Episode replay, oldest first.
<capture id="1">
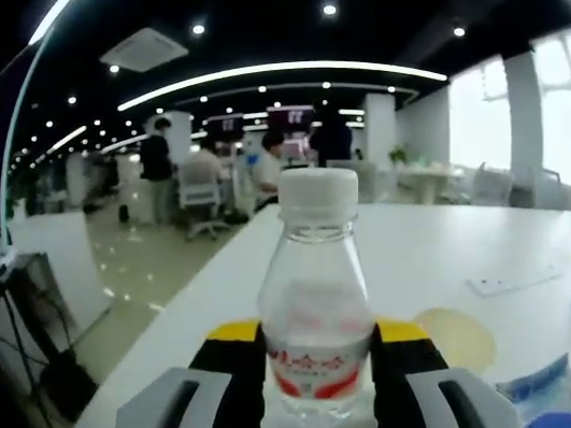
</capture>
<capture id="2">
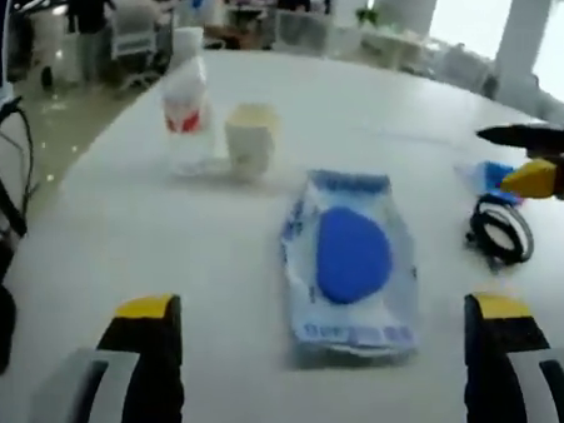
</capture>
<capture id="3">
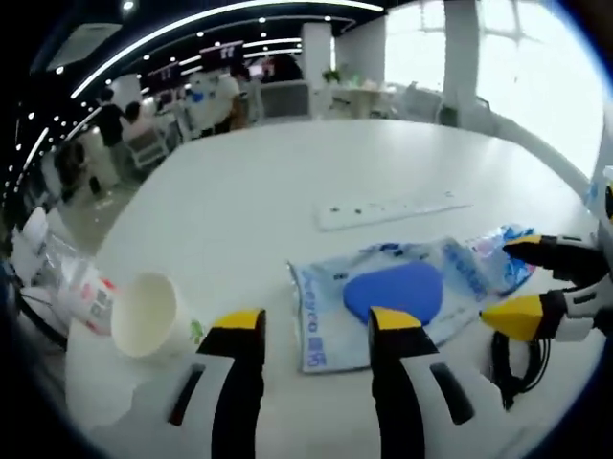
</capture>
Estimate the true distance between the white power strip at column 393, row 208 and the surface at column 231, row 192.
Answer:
0.27 m.
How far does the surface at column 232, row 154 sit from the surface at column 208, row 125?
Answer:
1.73 m.
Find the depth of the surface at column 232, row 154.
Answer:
0.49 m.
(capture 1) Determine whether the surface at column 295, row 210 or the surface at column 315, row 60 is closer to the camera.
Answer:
The surface at column 295, row 210.
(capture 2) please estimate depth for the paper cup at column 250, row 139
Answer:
0.27 m.
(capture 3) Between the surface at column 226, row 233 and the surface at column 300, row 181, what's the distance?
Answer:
0.16 m.
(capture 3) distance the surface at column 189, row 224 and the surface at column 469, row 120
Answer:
1.46 m.
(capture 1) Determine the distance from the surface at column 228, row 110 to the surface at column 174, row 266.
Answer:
4.51 m.
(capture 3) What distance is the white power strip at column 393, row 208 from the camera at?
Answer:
0.29 m.
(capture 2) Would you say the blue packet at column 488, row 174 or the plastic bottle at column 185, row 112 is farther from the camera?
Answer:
The blue packet.
